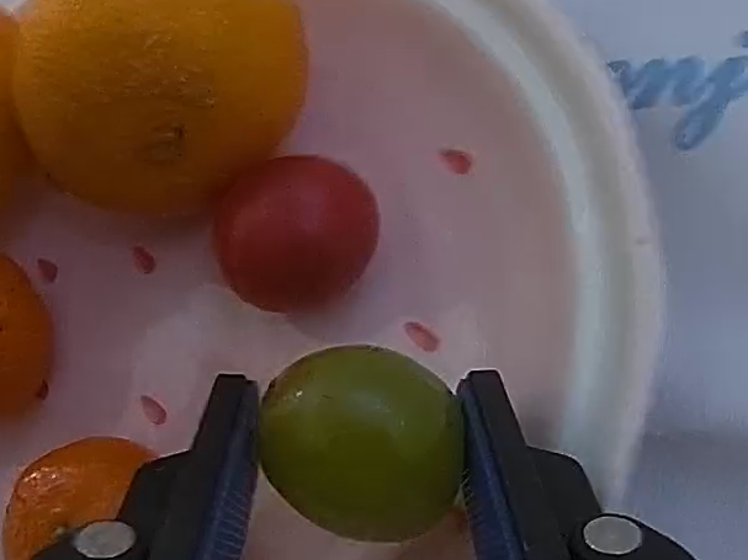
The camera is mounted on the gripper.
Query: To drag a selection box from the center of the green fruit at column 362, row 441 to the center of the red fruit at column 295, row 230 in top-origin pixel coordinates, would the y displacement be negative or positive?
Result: negative
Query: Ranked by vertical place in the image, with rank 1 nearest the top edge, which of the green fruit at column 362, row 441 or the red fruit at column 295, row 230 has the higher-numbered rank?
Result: the green fruit
